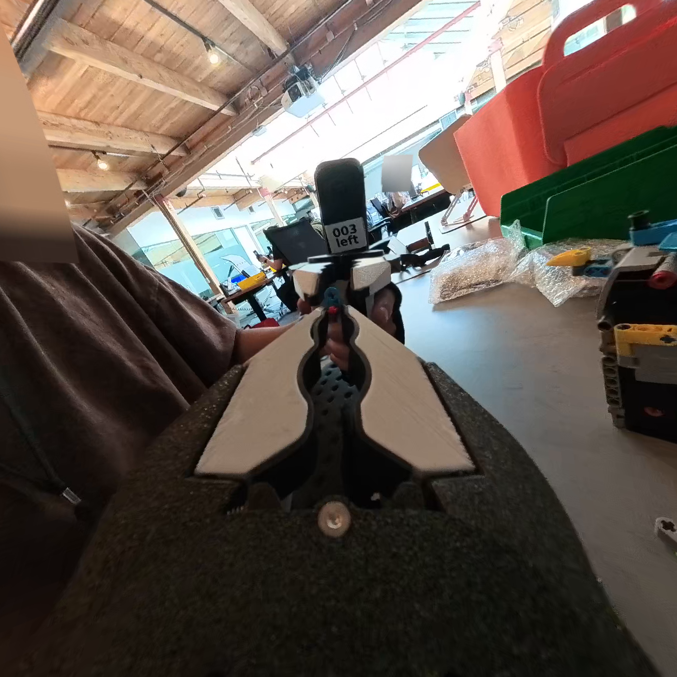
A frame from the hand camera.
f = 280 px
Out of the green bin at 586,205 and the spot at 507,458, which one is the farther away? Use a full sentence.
Of the green bin at 586,205 and the spot at 507,458, the one with the larger depth is the green bin at 586,205.
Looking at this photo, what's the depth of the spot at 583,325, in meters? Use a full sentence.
The spot at 583,325 lies at roughly 0.286 meters from the camera.
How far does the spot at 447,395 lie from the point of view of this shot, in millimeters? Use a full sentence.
In camera coordinates, the spot at 447,395 has a depth of 83 millimeters.
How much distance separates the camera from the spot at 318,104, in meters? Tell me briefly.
The spot at 318,104 is at a depth of 4.268 meters.
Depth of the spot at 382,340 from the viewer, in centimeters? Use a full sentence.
The estimated depth of the spot at 382,340 from the camera is 10.6 centimeters.
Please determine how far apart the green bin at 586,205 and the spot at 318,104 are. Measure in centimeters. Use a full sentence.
The spot at 318,104 lies at a distance from the green bin at 586,205 of about 517.5 centimeters.
